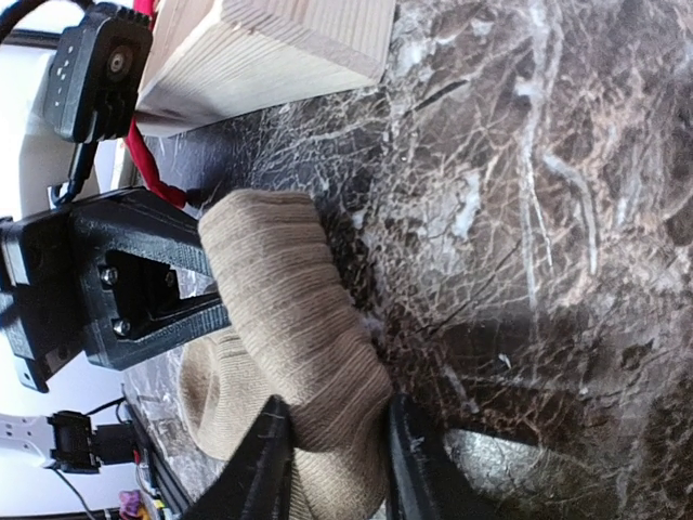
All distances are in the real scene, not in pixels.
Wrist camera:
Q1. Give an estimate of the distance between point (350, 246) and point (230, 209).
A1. Around 4.0 cm.

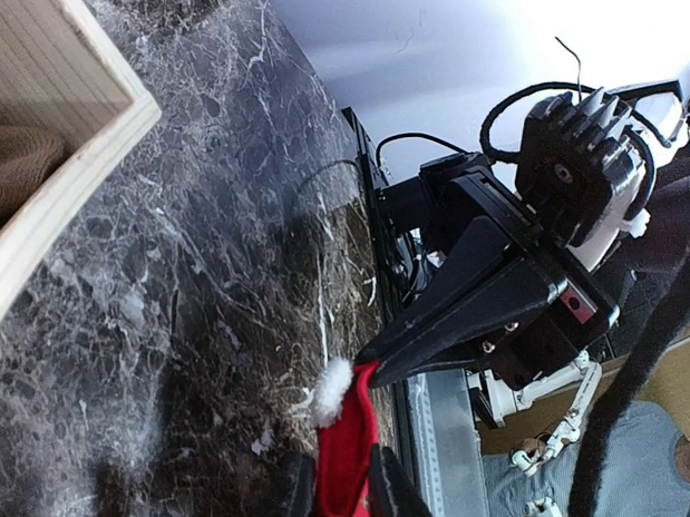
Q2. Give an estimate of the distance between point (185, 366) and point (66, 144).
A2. Around 8.6 cm.

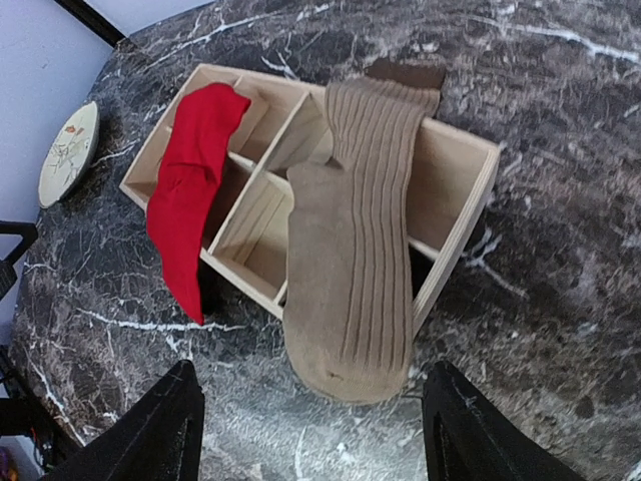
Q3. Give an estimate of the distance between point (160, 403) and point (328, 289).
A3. Around 14.4 cm.

